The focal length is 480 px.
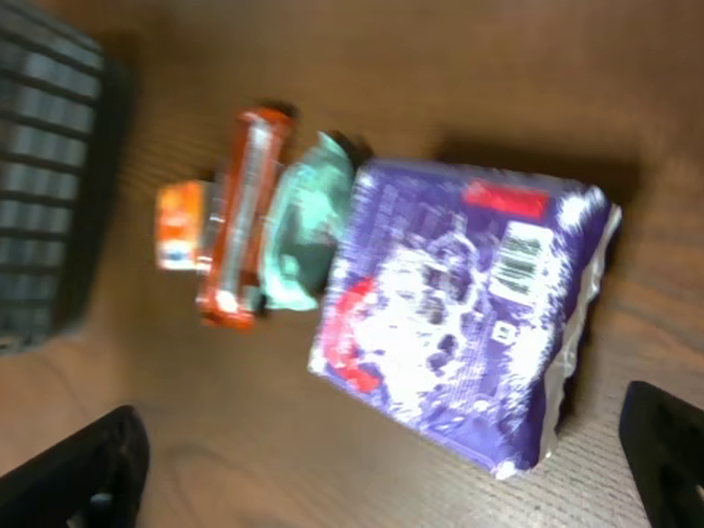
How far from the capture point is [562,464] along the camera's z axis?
23.0 cm

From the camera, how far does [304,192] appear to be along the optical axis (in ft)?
0.99

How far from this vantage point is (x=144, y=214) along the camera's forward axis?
0.49 metres

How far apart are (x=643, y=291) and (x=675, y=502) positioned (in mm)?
159

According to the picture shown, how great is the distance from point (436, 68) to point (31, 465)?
28.7 centimetres

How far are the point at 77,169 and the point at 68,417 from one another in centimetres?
29.0

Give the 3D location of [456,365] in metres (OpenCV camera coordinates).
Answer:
(0.046, 0.045, 0.207)

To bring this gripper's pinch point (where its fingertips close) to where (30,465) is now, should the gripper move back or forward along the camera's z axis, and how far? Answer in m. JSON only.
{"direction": "back", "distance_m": 0.024}

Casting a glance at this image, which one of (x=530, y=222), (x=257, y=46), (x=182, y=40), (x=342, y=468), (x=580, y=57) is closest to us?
(x=530, y=222)

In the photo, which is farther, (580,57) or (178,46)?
(178,46)

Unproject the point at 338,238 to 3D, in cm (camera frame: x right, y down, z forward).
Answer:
(-0.9, -1.7, 32.5)

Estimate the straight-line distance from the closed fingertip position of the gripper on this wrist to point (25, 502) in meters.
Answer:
0.06

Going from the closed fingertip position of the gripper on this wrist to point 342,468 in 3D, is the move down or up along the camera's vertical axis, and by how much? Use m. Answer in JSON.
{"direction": "down", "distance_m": 0.100}

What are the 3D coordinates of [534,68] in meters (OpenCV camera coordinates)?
(0.100, -0.107, 0.255)

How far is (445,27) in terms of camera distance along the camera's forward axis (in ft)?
0.96

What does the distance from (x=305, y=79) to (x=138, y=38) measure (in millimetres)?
287

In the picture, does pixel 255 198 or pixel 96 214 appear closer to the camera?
pixel 255 198

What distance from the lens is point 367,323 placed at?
23.2 centimetres

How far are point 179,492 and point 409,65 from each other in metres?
0.40

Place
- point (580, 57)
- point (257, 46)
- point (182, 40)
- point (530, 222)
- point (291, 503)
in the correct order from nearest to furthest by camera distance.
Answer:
point (530, 222), point (580, 57), point (291, 503), point (257, 46), point (182, 40)

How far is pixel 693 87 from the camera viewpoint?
0.21 meters

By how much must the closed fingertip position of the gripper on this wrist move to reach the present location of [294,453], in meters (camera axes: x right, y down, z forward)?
(-0.044, 0.101, 0.247)

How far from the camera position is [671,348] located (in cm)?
20.6

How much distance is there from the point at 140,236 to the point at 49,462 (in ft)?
1.52

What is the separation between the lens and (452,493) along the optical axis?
0.869ft

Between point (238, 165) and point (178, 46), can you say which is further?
point (178, 46)

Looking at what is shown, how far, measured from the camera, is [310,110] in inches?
14.13
